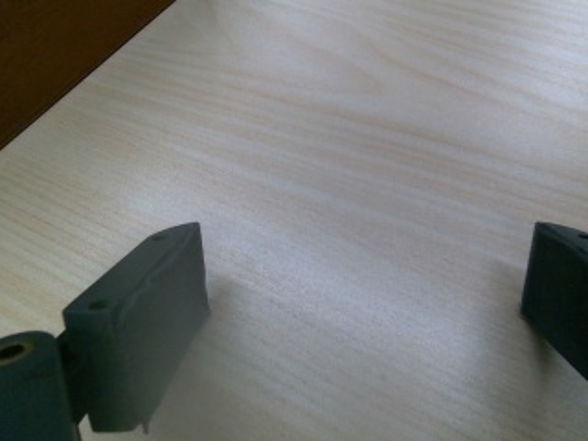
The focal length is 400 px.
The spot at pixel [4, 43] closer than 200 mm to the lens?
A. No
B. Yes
B
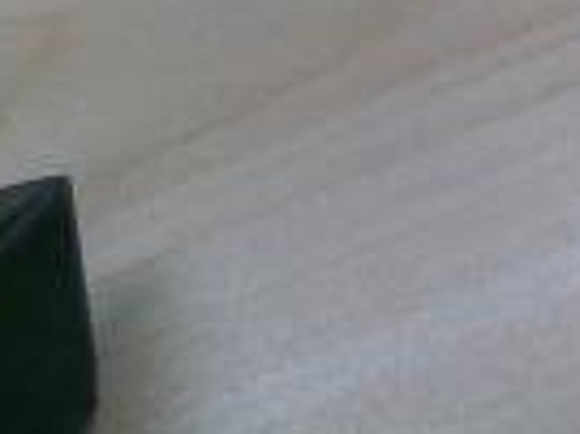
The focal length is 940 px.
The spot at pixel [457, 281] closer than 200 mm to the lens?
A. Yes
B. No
A
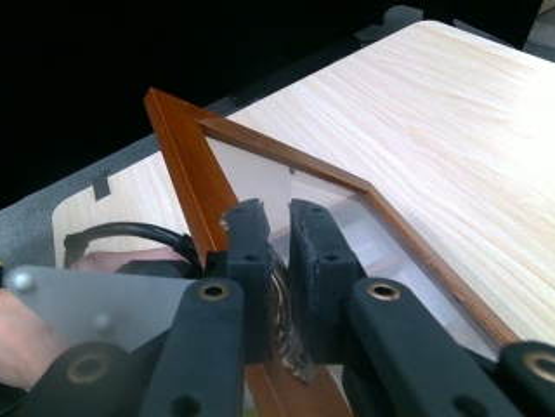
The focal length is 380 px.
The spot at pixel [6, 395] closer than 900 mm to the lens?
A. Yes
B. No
A
